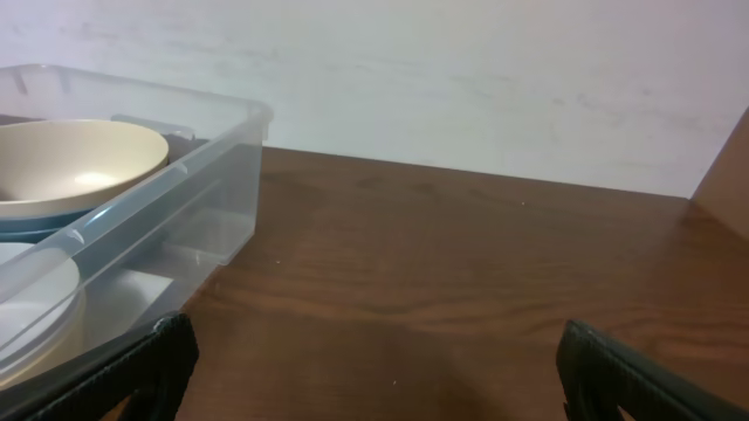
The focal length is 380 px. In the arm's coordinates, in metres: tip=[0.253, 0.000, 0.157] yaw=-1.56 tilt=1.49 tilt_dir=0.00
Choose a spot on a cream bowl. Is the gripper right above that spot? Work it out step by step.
Cream bowl: pixel (70, 165)
Spot straight below the gripper: below the image
Error right in the image ≈ -0.299 m
Error up in the image ≈ 0.285 m
Image right, in the arm's axes = (cos(yaw), sin(yaw)) = (cos(-1.56), sin(-1.56)) = (0.011, -1.000)
Image up, in the arm's axes = (-sin(yaw), cos(yaw)) = (1.000, 0.011)
Move = error right * image right + error up * image up = -0.299 * (0.011, -1.000) + 0.285 * (1.000, 0.011) = (0.282, 0.302) m
Goal = tip + move = (0.253, 0.000) + (0.282, 0.302) = (0.535, 0.302) m
Length of the move = sqrt(0.282^2 + 0.302^2) = 0.413 m
Lined up (within 0.02 m)? 0.413 >= 0.02, so no
